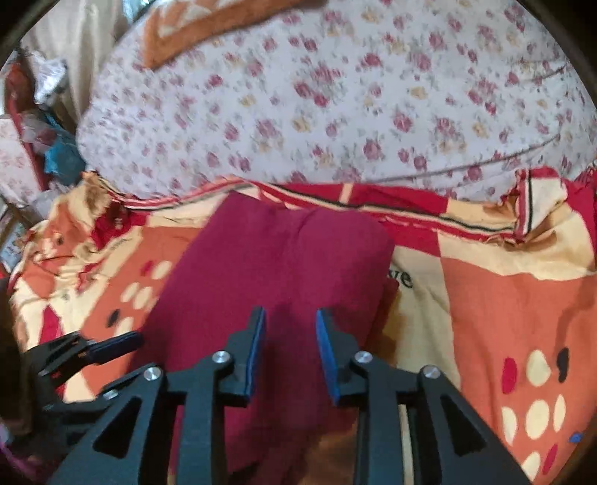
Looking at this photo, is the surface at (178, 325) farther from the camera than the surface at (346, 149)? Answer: nope
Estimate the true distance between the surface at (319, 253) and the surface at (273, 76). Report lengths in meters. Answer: 0.288 m
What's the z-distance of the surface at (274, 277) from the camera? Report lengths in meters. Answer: 0.174 m
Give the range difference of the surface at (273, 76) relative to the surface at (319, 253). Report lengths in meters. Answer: 0.100 m
